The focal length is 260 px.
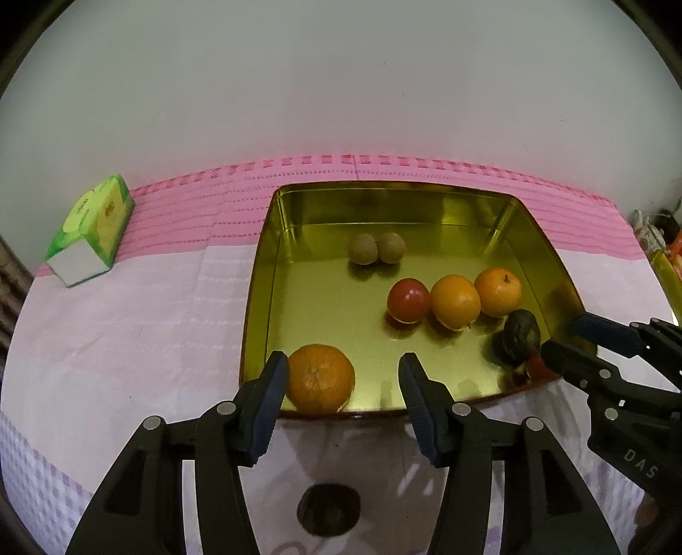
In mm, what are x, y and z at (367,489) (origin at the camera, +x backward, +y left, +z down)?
(-121, -15, 118)

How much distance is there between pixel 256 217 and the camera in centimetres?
25.0

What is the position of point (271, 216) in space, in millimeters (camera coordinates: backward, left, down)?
(-184, 52, -54)

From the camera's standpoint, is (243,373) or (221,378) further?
(221,378)

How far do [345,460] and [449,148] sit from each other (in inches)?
14.62

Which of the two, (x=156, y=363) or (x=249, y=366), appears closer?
(x=249, y=366)

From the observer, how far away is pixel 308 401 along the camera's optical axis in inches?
4.98

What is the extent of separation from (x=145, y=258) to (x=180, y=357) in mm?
134

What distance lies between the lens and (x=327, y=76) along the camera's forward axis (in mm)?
228

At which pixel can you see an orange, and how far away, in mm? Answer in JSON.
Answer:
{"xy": [321, 378], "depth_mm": 130}

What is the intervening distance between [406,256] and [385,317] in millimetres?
64

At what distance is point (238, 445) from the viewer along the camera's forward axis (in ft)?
0.20

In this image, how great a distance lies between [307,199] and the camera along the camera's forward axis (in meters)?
0.21

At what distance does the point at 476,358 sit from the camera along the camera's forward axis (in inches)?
6.60

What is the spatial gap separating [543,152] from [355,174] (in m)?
0.32

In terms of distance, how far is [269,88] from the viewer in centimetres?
23.3

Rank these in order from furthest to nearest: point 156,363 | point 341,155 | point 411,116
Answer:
point 341,155
point 411,116
point 156,363

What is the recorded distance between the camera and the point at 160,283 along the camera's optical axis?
203mm
